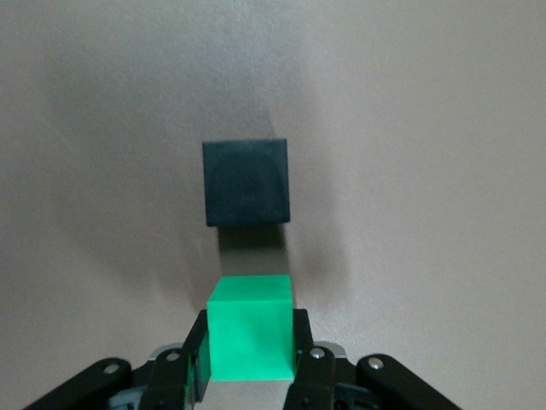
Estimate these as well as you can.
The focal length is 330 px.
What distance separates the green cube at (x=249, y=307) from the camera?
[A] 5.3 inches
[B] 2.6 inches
[A]
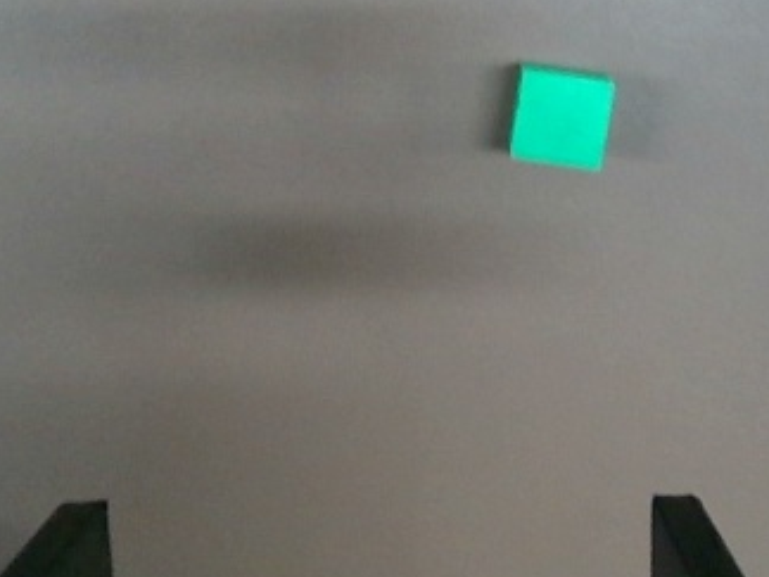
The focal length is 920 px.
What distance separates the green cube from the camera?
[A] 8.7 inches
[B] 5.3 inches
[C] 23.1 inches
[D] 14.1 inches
[D]
